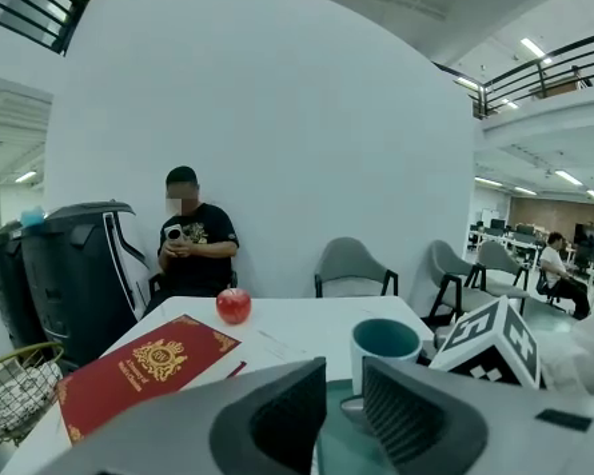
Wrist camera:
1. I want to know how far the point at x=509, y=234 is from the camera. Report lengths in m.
The camera is 3.680 meters from the point at x=509, y=234.
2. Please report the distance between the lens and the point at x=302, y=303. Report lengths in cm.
Roughly 53.4 centimeters.
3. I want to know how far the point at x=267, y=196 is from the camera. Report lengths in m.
Roughly 1.284 meters from the viewpoint.
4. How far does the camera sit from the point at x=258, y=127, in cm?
121.7 centimeters or so.
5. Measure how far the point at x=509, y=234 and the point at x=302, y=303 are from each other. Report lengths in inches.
257.5 inches
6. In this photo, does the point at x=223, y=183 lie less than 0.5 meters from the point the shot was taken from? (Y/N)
N
